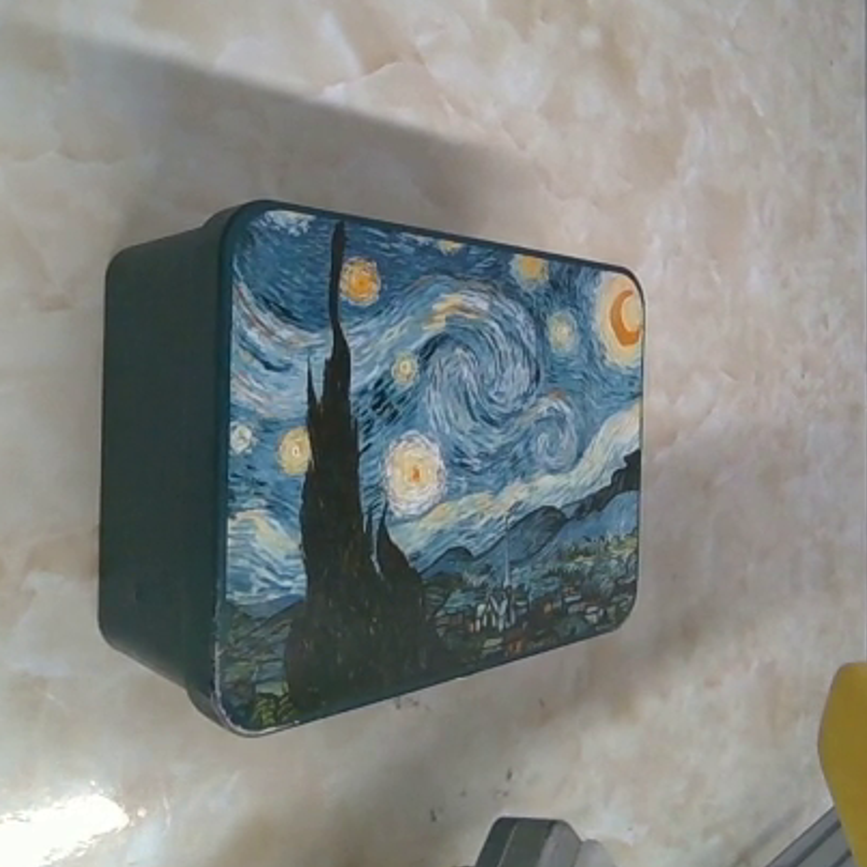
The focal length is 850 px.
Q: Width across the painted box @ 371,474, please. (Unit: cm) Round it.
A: approx. 13 cm
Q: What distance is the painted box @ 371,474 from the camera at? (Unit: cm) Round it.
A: approx. 22 cm
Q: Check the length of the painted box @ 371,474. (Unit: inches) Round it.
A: approx. 7 in
